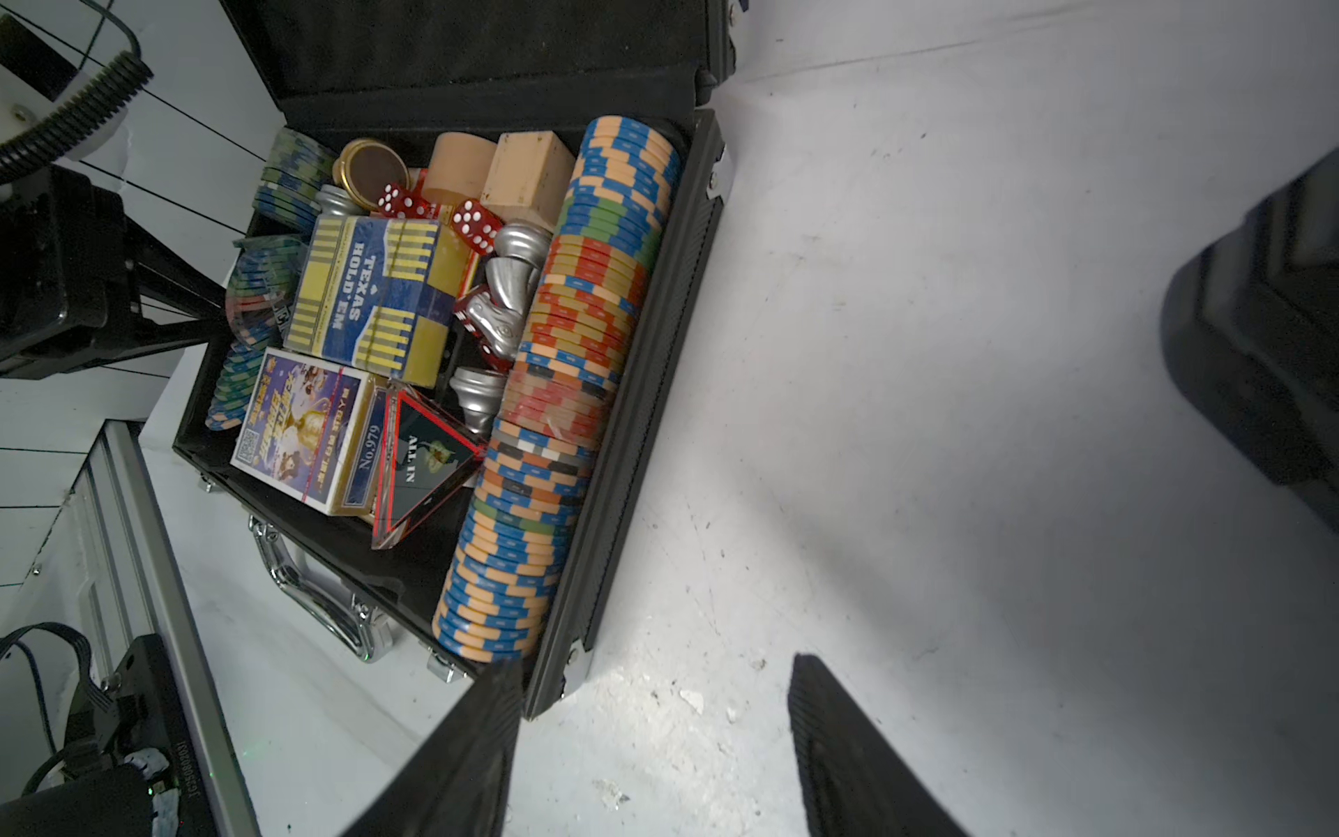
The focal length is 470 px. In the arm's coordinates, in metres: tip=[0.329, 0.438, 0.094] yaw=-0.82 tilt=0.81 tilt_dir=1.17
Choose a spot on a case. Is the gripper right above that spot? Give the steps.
Case: pixel (651, 378)
Spot straight below the gripper: (746, 636)
Error right in the image ≈ -0.025 m
Error up in the image ≈ 0.082 m
Image right, in the arm's axes = (cos(yaw), sin(yaw)) = (cos(-0.82), sin(-0.82)) = (0.682, -0.731)
Image up, in the arm's axes = (-sin(yaw), cos(yaw)) = (0.731, 0.682)
Move = error right * image right + error up * image up = -0.025 * (0.682, -0.731) + 0.082 * (0.731, 0.682) = (0.043, 0.074) m
Goal = tip + move = (0.329, 0.438) + (0.043, 0.074) = (0.372, 0.512) m
Length of the move = sqrt(0.043^2 + 0.074^2) = 0.086 m
Lined up (within 0.02 m)? 0.086 >= 0.02, so no
